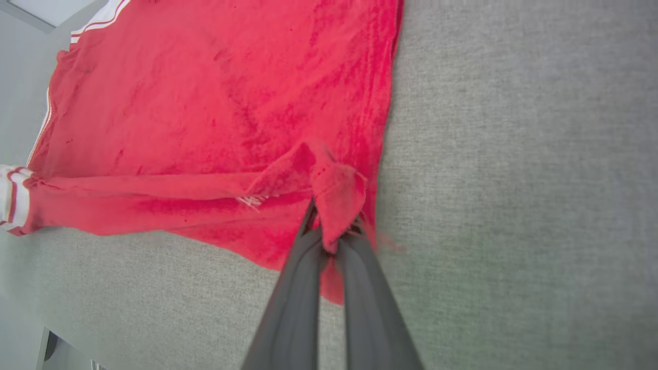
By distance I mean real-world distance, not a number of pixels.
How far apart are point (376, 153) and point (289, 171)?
50mm

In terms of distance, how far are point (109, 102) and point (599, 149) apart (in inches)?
14.67

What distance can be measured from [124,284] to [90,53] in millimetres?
286

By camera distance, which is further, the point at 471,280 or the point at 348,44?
the point at 348,44

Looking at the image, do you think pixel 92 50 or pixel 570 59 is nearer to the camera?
pixel 570 59

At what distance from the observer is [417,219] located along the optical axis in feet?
0.406

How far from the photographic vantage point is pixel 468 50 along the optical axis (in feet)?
0.422

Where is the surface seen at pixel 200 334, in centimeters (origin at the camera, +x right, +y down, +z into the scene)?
(-8.6, 10.3, 16.6)

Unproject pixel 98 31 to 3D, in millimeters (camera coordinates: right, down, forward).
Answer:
(-283, -188, 295)

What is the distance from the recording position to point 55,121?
294 millimetres

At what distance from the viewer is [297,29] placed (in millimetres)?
167

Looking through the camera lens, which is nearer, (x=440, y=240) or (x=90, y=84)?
(x=440, y=240)

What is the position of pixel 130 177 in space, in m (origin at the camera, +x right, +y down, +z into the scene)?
(-0.150, -0.004, 0.187)

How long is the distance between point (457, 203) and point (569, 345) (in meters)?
0.072

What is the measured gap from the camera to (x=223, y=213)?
16.3 cm

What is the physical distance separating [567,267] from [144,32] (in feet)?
1.237

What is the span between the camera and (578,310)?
9.7 centimetres

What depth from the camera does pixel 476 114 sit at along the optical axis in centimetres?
12.2

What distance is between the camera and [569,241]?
3.97 inches

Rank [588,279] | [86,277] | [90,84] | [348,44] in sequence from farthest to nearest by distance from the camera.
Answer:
[90,84] > [86,277] > [348,44] > [588,279]

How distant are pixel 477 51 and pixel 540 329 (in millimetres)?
133

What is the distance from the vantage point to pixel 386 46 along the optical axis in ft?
0.458

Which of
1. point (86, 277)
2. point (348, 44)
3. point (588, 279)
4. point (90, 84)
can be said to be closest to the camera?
point (588, 279)
